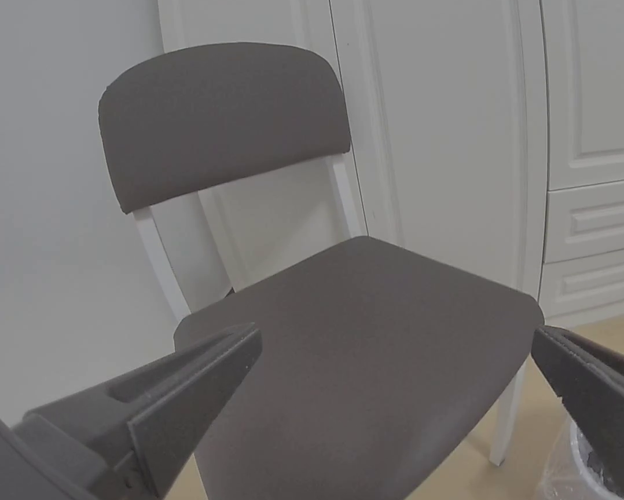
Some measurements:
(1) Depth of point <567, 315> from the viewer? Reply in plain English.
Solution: It's 63.4 centimetres away.
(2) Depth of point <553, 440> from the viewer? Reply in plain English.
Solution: Close to 46.1 centimetres.
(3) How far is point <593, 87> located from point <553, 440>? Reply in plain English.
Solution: About 74.3 centimetres apart.
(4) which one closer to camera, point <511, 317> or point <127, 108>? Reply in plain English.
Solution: point <511, 317>
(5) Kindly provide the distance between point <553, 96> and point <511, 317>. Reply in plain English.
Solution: Close to 44.1 centimetres.
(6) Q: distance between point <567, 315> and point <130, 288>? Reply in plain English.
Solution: 115.5 centimetres
